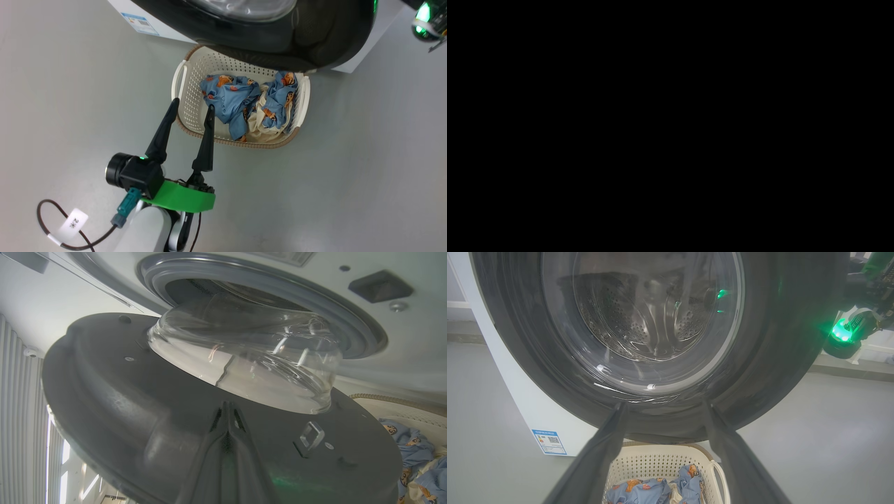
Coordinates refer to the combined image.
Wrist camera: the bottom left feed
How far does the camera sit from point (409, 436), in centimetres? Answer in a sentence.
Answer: Point (409, 436) has a depth from the camera of 38.5 cm.
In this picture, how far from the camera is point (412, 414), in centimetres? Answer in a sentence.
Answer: Measured from the camera, point (412, 414) is 33.6 cm away.
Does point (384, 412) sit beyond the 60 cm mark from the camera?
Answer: no
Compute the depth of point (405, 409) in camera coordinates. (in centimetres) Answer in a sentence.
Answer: Point (405, 409) is at a depth of 33.2 cm.
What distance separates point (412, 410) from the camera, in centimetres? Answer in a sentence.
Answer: The distance between the lens and point (412, 410) is 32.4 cm.
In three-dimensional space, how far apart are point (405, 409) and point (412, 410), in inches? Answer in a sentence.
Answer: The actual distance between point (405, 409) and point (412, 410) is close to 0.4 in.
